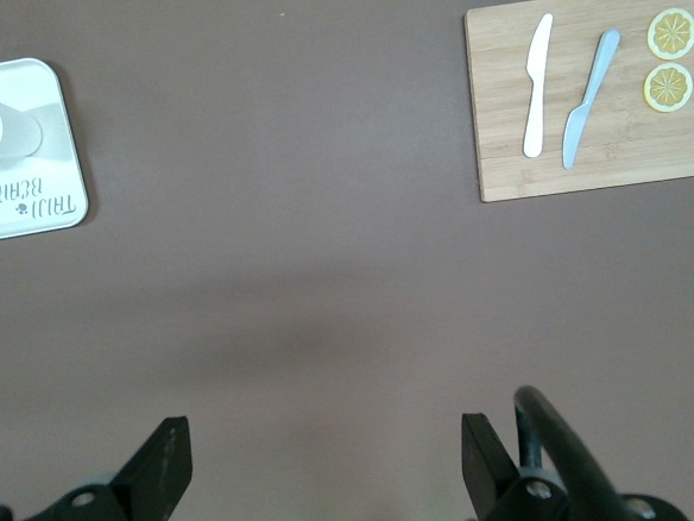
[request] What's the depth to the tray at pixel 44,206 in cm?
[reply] 62.9
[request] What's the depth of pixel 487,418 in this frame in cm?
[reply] 65.0
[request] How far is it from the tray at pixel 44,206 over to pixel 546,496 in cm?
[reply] 71.0
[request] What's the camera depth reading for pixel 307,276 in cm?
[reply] 63.1
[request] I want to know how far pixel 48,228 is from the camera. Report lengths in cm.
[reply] 63.3
